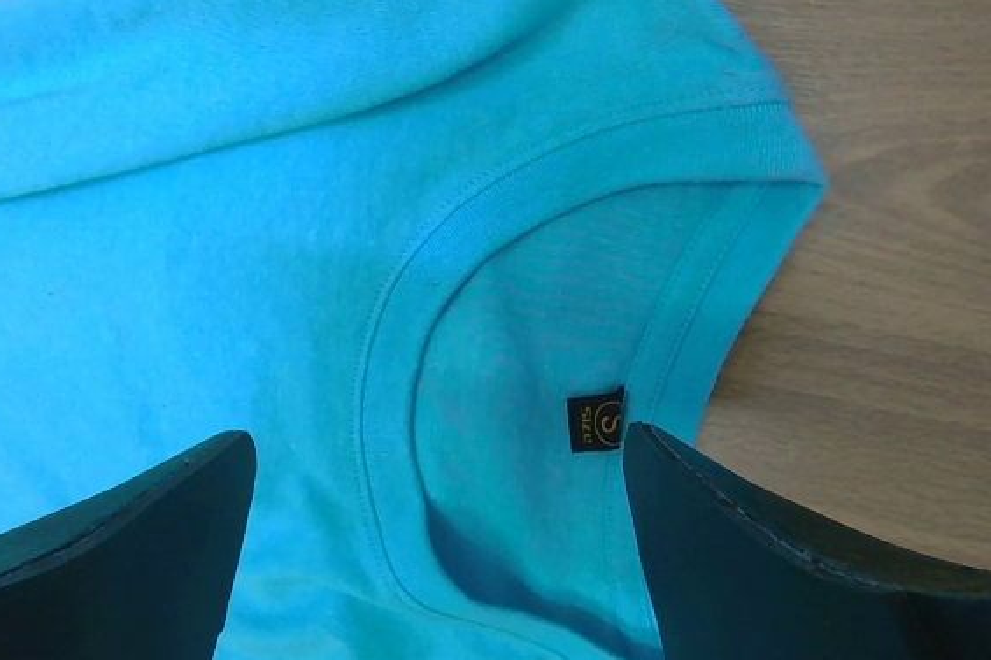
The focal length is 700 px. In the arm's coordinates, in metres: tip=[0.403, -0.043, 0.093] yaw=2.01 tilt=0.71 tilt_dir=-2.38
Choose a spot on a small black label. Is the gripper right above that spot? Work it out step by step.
Small black label: at (595, 413)
Where the gripper would land: (500, 378)
Gap right in the image ≈ 0.028 m
Gap up in the image ≈ -0.009 m
Image right, in the arm's axes = (cos(yaw), sin(yaw)) = (cos(2.01), sin(2.01)) = (-0.425, 0.905)
Image up, in the arm's axes = (-sin(yaw), cos(yaw)) = (-0.905, -0.425)
Move = gap right · image right + gap up · image up = 0.028 · (-0.425, 0.905) + (-0.009) · (-0.905, -0.425) = (-0.004, 0.029) m
New position = tip + move = (0.403, -0.043) + (-0.004, 0.029) = (0.399, -0.014) m
Distance to move = √((-0.004)² + 0.029²) = 0.029 m
Lined up (within 0.02 m)? 0.029 ≥ 0.02, so no
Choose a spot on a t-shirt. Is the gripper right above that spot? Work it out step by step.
T-shirt: at (428, 209)
Where the gripper would land: (500, 378)
Gap right in the image ≈ -0.020 m
Gap up in the image ≈ 0.050 m
Image right, in the arm's axes = (cos(yaw), sin(yaw)) = (cos(2.01), sin(2.01)) = (-0.425, 0.905)
Image up, in the arm's axes = (-sin(yaw), cos(yaw)) = (-0.905, -0.425)
Move = gap right · image right + gap up · image up = -0.020 · (-0.425, 0.905) + 0.050 · (-0.905, -0.425) = (-0.037, -0.039) m
New position = tip + move = (0.403, -0.043) + (-0.037, -0.039) = (0.366, -0.082) m
Distance to move = √((-0.037)² + (-0.039)²) = 0.054 m
Lined up (within 0.02 m)? 0.054 ≥ 0.02, so no
